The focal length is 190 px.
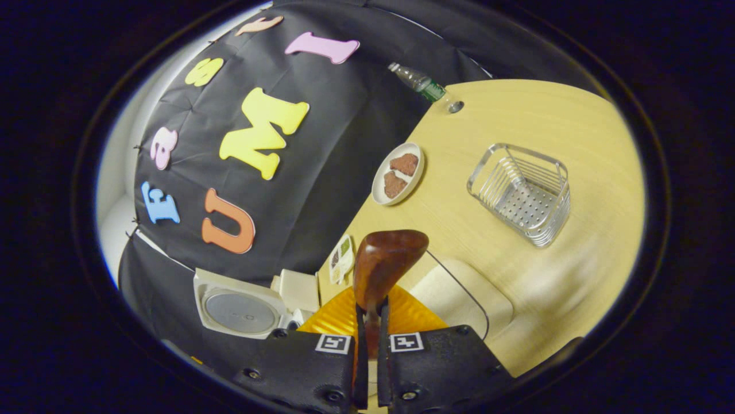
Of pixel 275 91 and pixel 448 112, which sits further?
pixel 275 91

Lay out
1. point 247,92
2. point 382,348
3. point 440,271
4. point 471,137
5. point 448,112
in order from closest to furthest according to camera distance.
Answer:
point 382,348 < point 440,271 < point 471,137 < point 448,112 < point 247,92

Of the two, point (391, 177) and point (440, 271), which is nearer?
point (440, 271)

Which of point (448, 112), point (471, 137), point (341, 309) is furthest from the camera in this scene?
point (448, 112)

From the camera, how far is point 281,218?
0.714 meters

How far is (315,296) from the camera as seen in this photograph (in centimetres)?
58.9

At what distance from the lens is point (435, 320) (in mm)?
82

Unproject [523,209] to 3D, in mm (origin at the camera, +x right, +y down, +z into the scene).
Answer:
(209, -3, 182)

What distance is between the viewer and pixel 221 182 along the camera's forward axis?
1.972 feet

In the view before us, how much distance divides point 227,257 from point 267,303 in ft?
2.162

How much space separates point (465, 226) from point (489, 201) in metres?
0.061

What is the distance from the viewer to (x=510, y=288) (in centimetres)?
15.7

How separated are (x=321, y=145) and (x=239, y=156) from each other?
35.9 cm

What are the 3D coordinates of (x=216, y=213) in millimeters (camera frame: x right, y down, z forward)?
(-705, 10, 640)

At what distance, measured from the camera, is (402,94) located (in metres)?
0.567

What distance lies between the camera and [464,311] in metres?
0.190

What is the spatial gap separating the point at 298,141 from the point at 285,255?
0.570m

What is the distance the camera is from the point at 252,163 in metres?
0.607

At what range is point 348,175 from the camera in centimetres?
68.3

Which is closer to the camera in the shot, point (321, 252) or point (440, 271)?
point (440, 271)

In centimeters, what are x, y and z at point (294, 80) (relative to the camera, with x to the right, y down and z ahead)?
(-27.9, -56.6, 48.2)

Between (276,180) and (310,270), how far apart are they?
503mm

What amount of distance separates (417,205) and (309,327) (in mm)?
361
